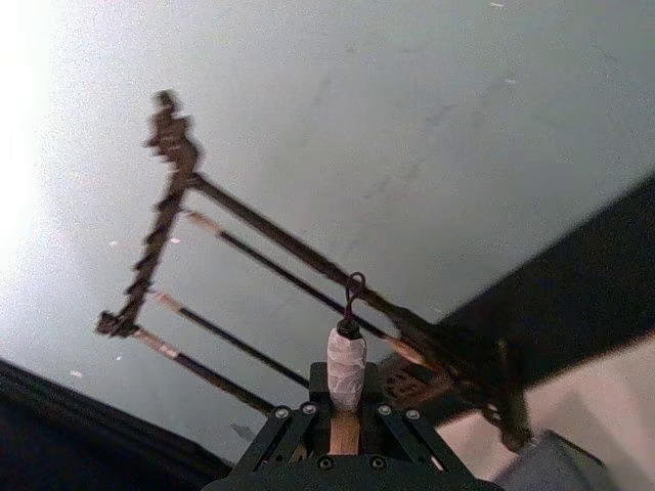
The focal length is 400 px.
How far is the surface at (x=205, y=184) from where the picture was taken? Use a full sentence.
From the lens, the surface at (x=205, y=184) is about 293 millimetres away.
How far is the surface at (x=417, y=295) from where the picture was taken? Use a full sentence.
From the lens, the surface at (x=417, y=295) is about 527 millimetres away.
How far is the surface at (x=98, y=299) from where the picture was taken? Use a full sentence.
From the lens, the surface at (x=98, y=299) is about 722 millimetres away.
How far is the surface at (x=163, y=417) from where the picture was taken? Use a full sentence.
From the lens, the surface at (x=163, y=417) is about 986 millimetres away.
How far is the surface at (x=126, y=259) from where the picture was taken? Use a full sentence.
From the lens, the surface at (x=126, y=259) is about 631 millimetres away.
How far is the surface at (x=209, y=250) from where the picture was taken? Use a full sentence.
From the lens, the surface at (x=209, y=250) is about 572 millimetres away.
